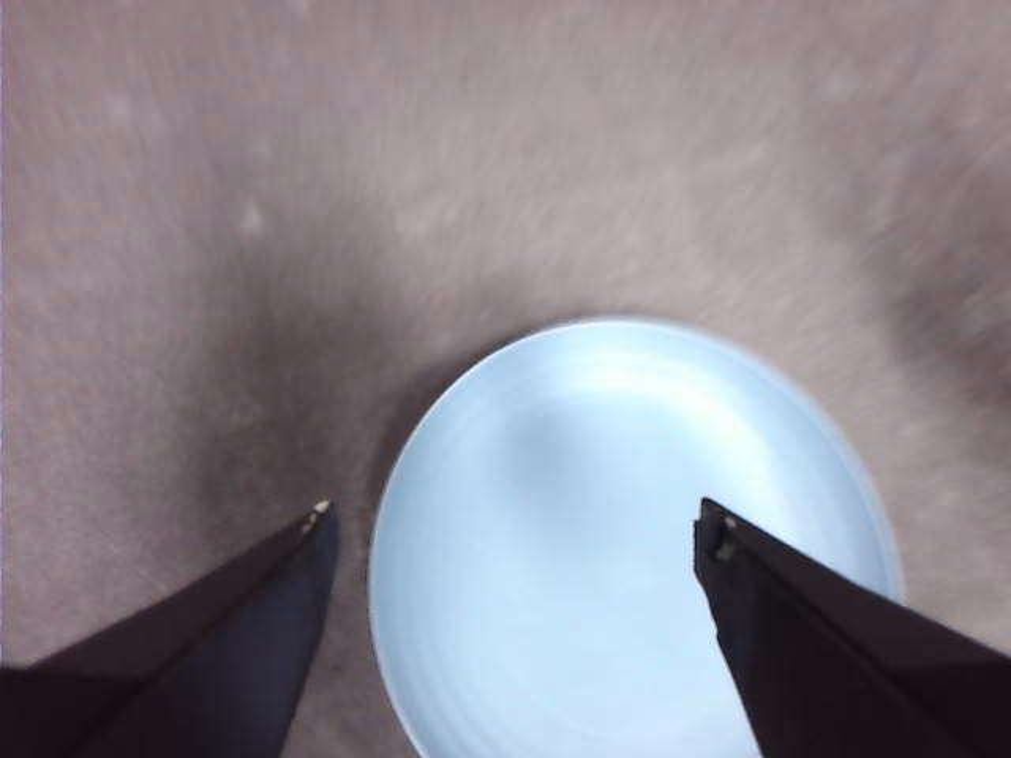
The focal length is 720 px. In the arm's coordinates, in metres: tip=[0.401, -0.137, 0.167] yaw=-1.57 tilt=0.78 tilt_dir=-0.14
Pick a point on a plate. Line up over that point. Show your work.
Plate: pixel (542, 624)
Spot straight below the gripper: (466, 613)
Gap right in the picture ≈ 0.029 m
Gap up in the picture ≈ -0.004 m
Picture right, in the arm's axes = (cos(yaw), sin(yaw)) = (cos(-1.57), sin(-1.57)) = (0.001, -1.000)
Picture up, in the arm's axes = (-sin(yaw), cos(yaw)) = (1.000, 0.001)
Move = gap right * picture right + gap up * picture up = 0.029 * (0.001, -1.000) + (-0.004) * (1.000, 0.001) = (-0.004, -0.029) m
Target = tip + move = (0.401, -0.137) + (-0.004, -0.029) = (0.397, -0.166) m
Distance to move = sqrt((-0.004)^2 + (-0.029)^2) = 0.029 m
Already lined up (within 0.02 m)? 0.029 >= 0.02, so no
